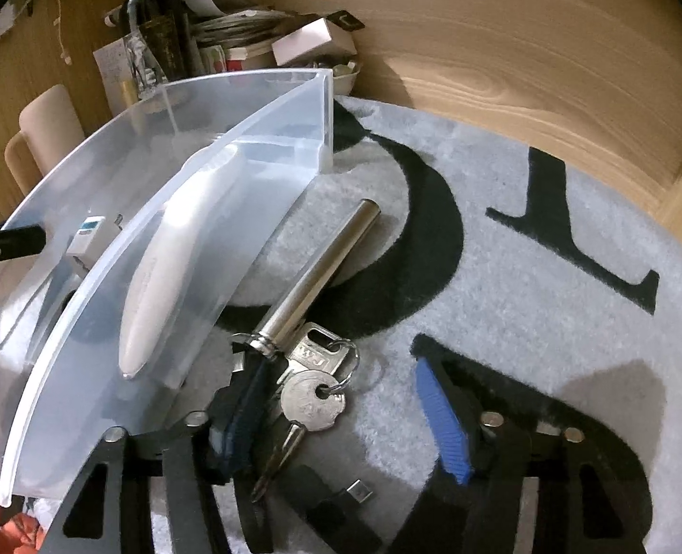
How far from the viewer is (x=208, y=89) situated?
0.180 metres

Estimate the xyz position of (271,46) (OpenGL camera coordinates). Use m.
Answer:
(-0.080, 0.269, -0.257)

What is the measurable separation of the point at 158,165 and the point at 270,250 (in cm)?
16.4

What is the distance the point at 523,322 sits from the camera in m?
0.128

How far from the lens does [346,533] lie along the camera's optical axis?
7.6 cm

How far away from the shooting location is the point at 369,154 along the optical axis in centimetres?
22.0

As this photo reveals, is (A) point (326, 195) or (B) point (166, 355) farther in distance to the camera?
(A) point (326, 195)

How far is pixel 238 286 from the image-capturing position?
0.146 meters

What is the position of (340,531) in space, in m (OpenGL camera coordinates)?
(0.000, -0.091, -0.076)

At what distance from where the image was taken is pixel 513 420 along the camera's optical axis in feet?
0.325

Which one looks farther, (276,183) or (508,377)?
(276,183)

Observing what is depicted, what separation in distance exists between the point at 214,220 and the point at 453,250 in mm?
126

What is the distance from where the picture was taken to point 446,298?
0.457 ft

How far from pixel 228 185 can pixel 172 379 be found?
9.1 centimetres

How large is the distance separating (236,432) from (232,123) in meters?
0.225

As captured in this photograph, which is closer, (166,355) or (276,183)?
(166,355)

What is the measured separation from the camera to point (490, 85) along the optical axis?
0.249 m

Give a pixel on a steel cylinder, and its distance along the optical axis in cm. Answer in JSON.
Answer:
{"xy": [321, 279], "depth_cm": 13.5}
